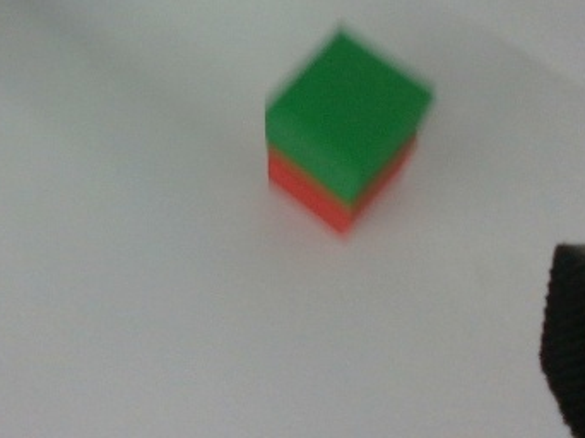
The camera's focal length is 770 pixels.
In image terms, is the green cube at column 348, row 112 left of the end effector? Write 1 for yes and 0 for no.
0
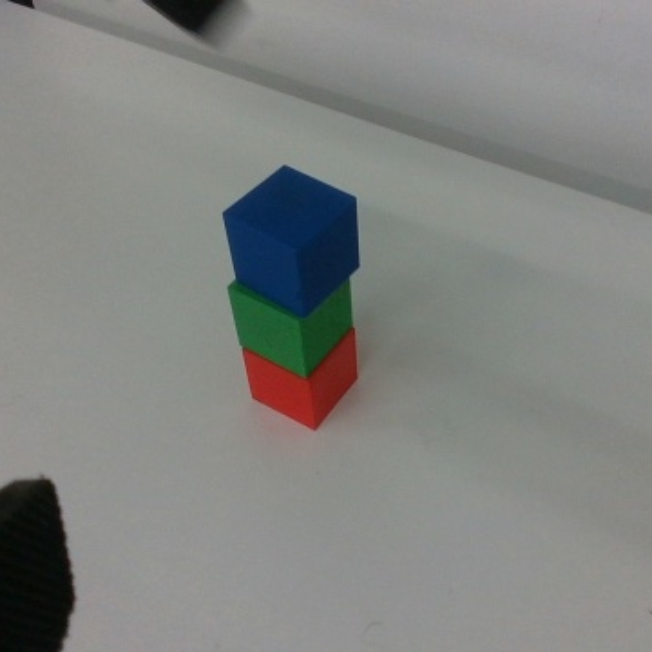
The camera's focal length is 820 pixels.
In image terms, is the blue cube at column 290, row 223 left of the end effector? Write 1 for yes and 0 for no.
1
